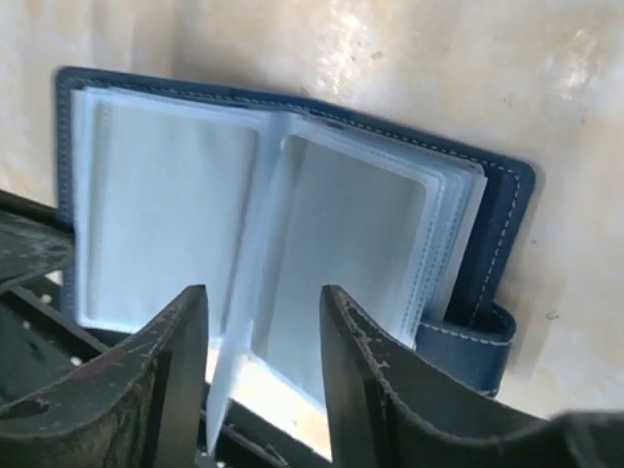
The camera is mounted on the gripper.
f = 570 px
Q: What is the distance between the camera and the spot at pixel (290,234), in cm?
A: 19.4 cm
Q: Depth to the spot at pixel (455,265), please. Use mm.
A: 165 mm
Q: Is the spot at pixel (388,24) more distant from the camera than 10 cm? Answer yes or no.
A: yes
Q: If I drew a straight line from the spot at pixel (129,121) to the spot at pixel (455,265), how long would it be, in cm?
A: 11.1 cm
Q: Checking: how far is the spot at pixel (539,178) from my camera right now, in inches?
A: 6.3 in
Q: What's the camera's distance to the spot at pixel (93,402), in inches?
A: 2.9 in
